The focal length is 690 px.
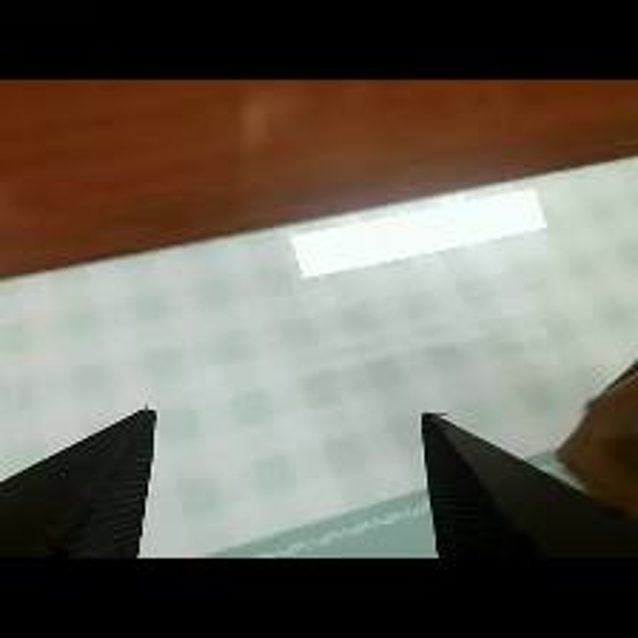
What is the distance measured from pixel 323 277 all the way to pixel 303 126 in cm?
26.2

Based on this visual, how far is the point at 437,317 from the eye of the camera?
80.9 cm

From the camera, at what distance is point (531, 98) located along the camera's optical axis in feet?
3.40

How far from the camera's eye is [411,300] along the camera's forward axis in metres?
0.82

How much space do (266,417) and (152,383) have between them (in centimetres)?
12.7

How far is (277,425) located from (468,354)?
23.9 centimetres

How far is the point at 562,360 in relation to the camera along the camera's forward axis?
2.608 feet

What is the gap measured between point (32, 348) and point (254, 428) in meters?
0.26

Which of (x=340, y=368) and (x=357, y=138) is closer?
(x=340, y=368)

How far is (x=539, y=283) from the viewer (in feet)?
2.79

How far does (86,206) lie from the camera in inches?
33.55

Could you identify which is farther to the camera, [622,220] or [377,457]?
[622,220]

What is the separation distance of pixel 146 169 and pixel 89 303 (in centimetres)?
21.8

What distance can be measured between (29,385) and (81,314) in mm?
99

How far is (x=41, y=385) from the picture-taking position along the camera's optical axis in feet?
2.35

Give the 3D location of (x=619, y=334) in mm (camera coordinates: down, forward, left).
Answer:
(5, 821, -387)

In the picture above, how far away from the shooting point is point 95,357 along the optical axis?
0.74m

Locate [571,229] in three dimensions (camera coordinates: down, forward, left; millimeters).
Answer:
(-133, 904, -362)

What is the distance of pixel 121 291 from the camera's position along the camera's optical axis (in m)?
0.79

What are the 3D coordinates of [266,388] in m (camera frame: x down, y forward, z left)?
(0.063, 0.739, 0.034)
